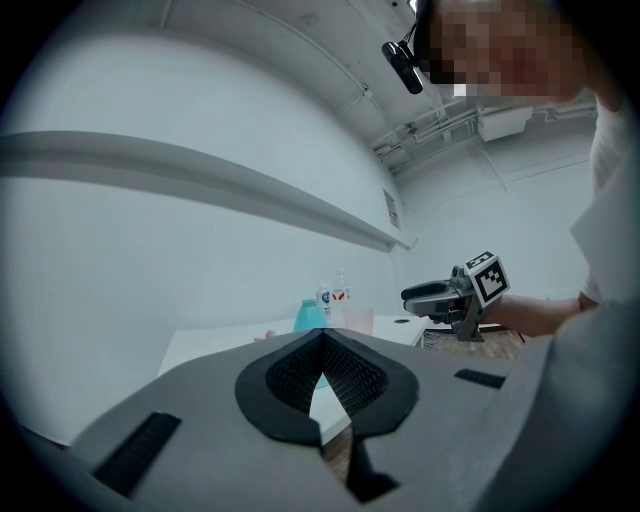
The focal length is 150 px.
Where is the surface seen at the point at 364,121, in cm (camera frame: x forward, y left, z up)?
(168.6, -61.2, 193.8)

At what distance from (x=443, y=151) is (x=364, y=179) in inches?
79.28

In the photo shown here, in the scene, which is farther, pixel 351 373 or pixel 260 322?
pixel 260 322

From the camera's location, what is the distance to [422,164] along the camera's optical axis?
7.361 ft

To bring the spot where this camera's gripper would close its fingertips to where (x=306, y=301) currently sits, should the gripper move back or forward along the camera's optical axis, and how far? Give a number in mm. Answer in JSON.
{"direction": "forward", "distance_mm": 134}

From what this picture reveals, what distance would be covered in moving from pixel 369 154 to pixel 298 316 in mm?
2442

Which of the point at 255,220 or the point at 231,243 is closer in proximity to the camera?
the point at 231,243

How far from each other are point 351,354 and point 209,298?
705 mm

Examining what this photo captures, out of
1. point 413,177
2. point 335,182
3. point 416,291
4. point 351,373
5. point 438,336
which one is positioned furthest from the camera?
point 413,177

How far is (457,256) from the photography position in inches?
72.11

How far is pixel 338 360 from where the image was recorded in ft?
0.281

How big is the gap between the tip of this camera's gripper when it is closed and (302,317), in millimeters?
133

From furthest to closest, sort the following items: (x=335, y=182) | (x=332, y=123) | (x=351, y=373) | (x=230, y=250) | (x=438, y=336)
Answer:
(x=438, y=336) → (x=332, y=123) → (x=335, y=182) → (x=230, y=250) → (x=351, y=373)

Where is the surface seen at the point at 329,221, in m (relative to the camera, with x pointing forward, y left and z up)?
(1.197, -0.063, 0.284)

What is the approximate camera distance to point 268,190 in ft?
2.638

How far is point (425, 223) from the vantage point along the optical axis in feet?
7.299

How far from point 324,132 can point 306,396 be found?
1677mm

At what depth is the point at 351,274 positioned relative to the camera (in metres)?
1.275

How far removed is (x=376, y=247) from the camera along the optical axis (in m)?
1.714

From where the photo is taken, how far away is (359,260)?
140.7cm

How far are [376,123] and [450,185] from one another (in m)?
1.557

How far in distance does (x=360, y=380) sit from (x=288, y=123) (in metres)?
1.341

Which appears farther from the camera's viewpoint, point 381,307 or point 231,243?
point 381,307

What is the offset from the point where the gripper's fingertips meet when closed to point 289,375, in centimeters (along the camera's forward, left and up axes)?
(-3.7, 2.7, -1.5)

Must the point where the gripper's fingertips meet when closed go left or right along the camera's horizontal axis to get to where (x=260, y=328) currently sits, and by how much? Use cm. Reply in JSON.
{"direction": "left", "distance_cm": 25.6}

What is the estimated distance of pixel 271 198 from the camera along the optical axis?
2.820 feet

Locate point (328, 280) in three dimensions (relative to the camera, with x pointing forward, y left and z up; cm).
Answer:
(106.8, -4.9, -17.2)
